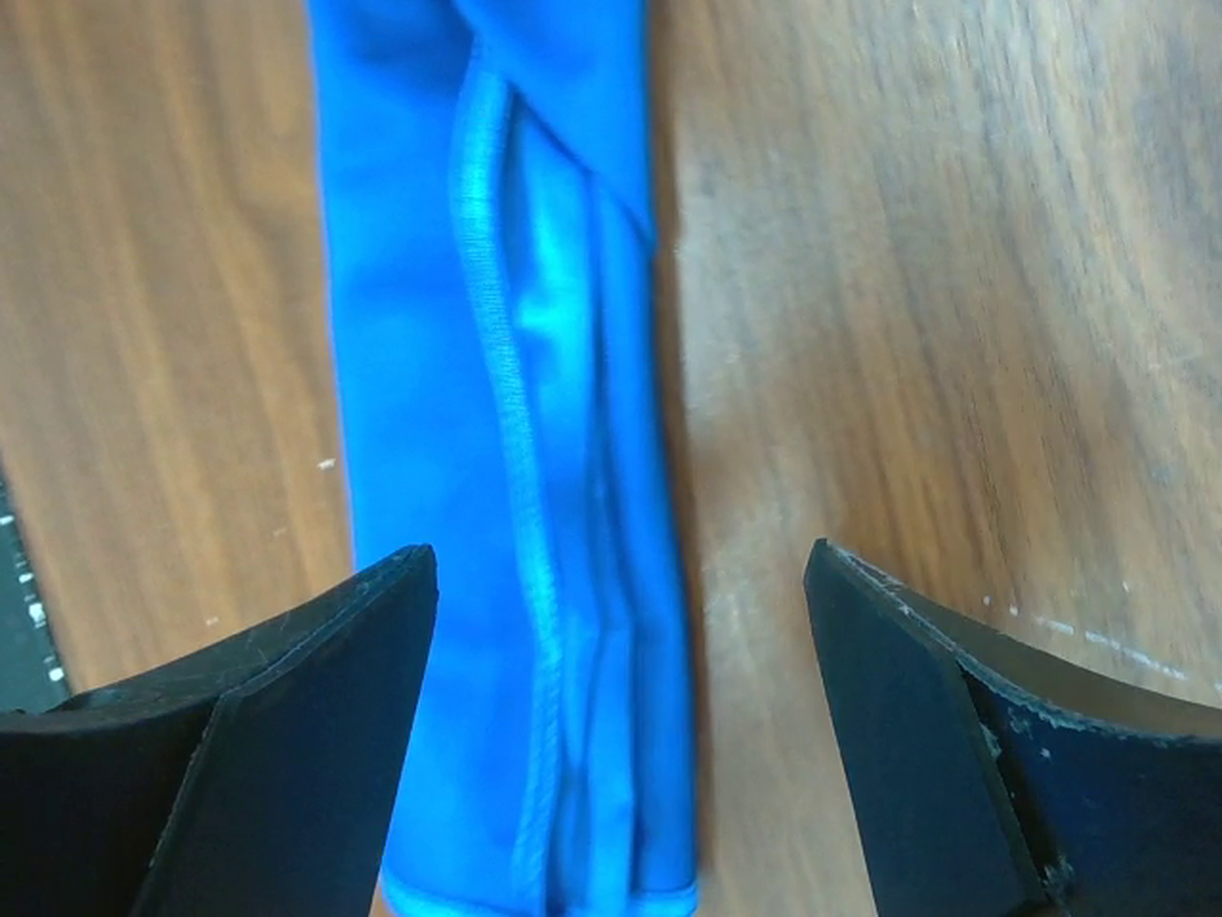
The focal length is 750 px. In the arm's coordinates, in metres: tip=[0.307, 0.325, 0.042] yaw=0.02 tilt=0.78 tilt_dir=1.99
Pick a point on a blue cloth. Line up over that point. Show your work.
Blue cloth: pixel (489, 230)
Spot straight below the gripper: (638, 546)
Offset right in the image ≈ -0.031 m
Offset up in the image ≈ 0.065 m
Image right, in the arm's axes = (cos(yaw), sin(yaw)) = (cos(0.02), sin(0.02)) = (1.000, 0.020)
Image up, in the arm's axes = (-sin(yaw), cos(yaw)) = (-0.020, 1.000)
Move = offset right · image right + offset up · image up = -0.031 · (1.000, 0.020) + 0.065 · (-0.020, 1.000) = (-0.032, 0.064) m
Target = tip + move = (0.307, 0.325) + (-0.032, 0.064) = (0.275, 0.389) m
Distance to move = √((-0.032)² + 0.064²) = 0.072 m
Lined up to begin with (within 0.02 m)? 0.072 ≥ 0.02, so no
